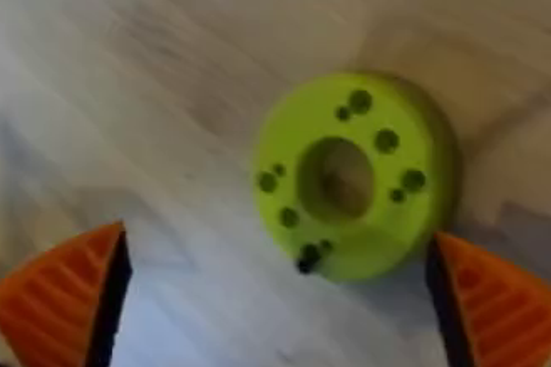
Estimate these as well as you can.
- Give your best guess for how wide the yellow-green disc @ (365, 111) is.
(A) 8.9 cm (B) 19.6 cm
- A
